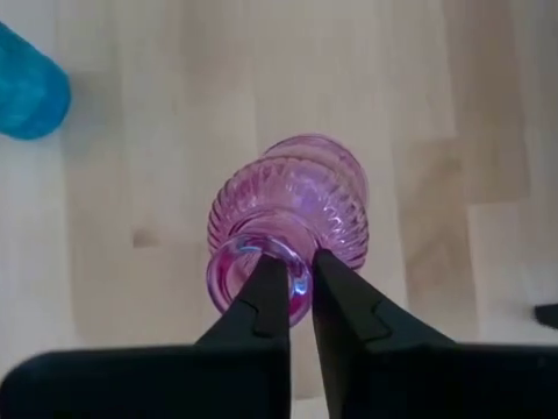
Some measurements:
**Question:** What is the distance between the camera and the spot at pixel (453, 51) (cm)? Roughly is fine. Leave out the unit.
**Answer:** 27

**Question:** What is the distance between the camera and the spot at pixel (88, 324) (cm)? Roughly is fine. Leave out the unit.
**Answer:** 26

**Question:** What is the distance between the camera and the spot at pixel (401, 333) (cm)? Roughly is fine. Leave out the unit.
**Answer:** 6

